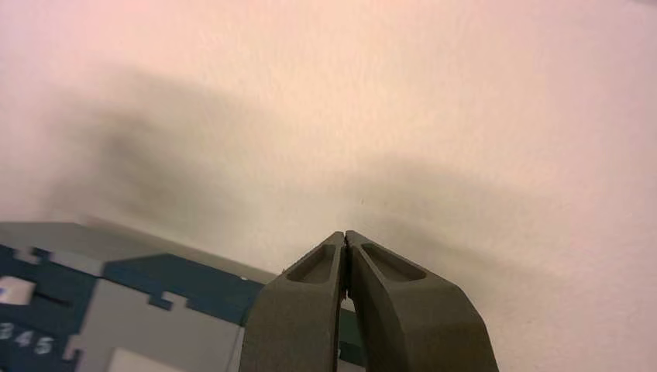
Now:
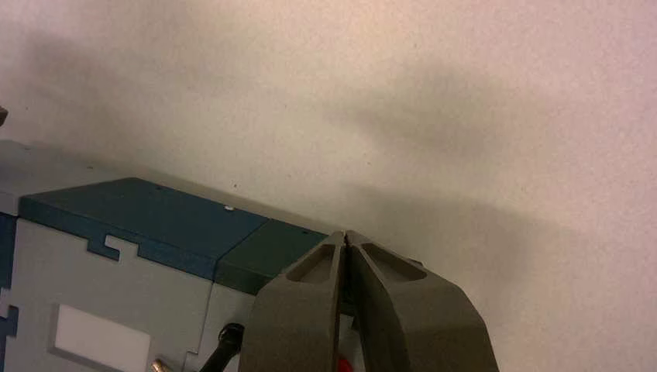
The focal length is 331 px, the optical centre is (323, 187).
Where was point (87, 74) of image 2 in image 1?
hidden
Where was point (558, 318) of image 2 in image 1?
out of view
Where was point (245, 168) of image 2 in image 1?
hidden
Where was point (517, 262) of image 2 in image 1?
out of view
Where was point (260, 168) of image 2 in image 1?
hidden
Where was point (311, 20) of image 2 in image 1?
[276, 246]
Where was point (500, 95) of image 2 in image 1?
hidden
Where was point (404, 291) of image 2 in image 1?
on the gripper
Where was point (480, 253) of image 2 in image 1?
out of view
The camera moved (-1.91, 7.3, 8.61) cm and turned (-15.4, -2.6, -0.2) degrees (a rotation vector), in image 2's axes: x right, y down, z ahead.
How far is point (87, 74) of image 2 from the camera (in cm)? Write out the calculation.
In image 1: hidden, so can't triangulate
Estimated depth: about 22.3 cm
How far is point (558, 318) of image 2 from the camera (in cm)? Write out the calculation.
In image 1: out of view, so can't triangulate
Estimated depth: about 19.6 cm
